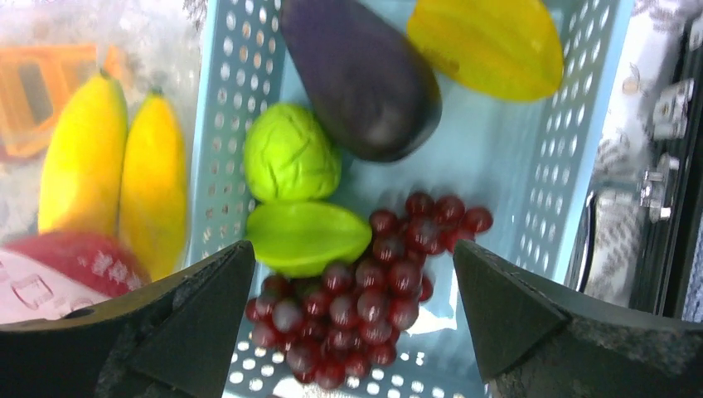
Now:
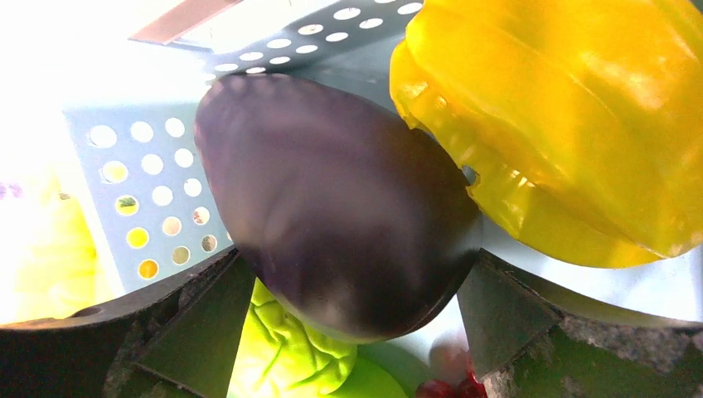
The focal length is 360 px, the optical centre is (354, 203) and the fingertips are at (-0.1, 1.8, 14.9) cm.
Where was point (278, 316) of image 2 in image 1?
[308, 124]
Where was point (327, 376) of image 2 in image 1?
[328, 176]
